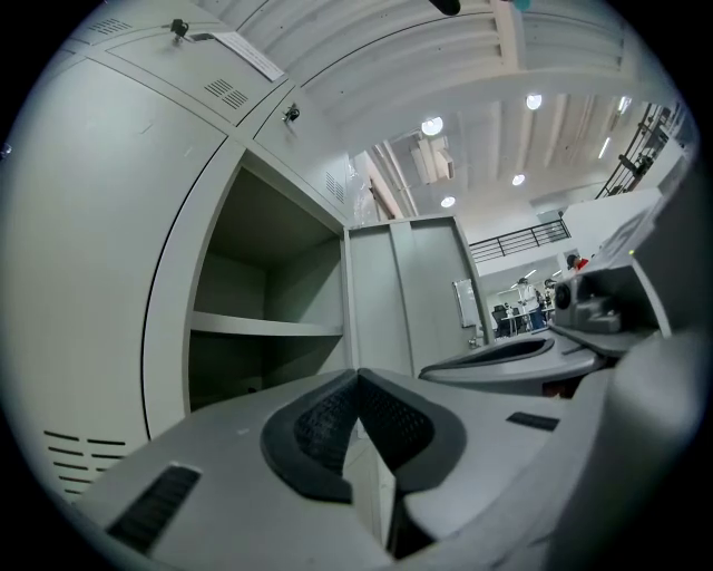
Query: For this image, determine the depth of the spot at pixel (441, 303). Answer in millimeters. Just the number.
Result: 292
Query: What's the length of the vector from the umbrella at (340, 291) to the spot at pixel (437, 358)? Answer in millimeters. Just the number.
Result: no umbrella visible
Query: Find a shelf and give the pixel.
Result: (263, 327)
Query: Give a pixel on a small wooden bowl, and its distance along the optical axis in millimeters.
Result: small wooden bowl not found
